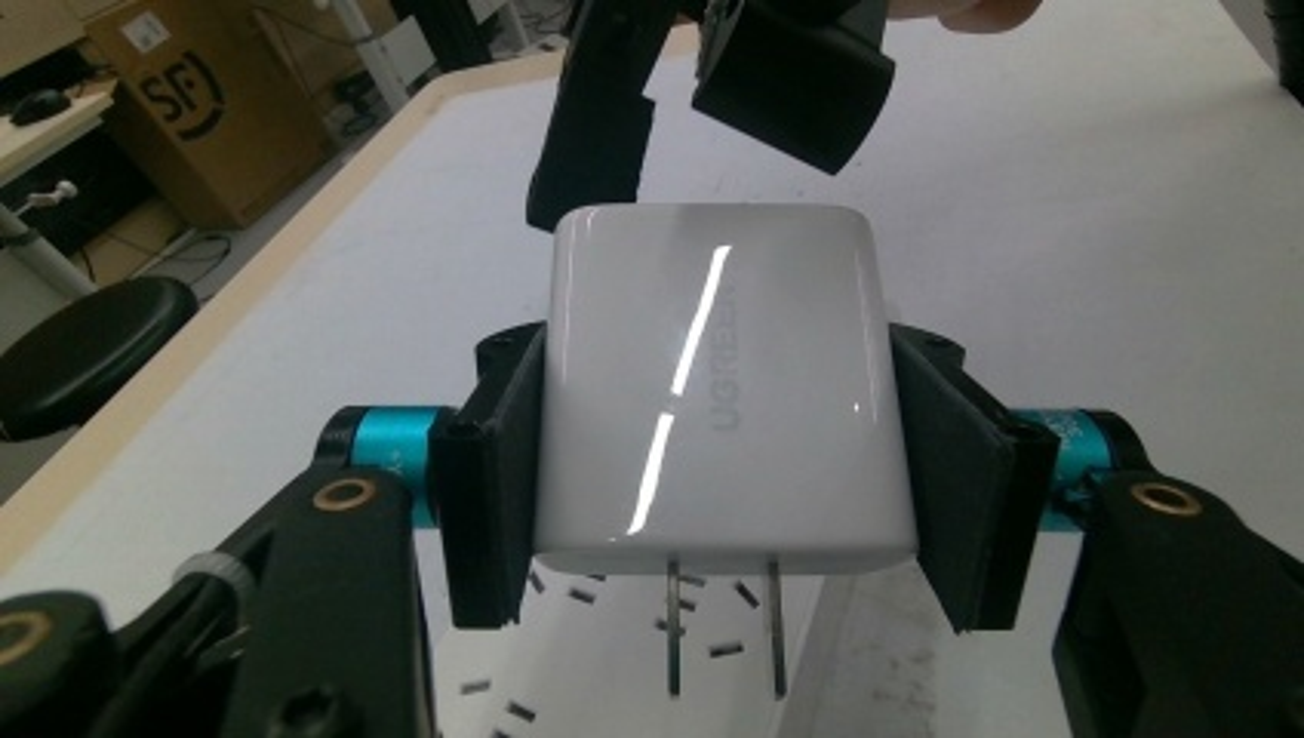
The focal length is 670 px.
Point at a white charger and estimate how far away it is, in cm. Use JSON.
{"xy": [721, 456], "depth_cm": 7.5}
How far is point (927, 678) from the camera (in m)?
0.161
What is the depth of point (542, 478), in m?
0.076
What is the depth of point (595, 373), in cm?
7.9
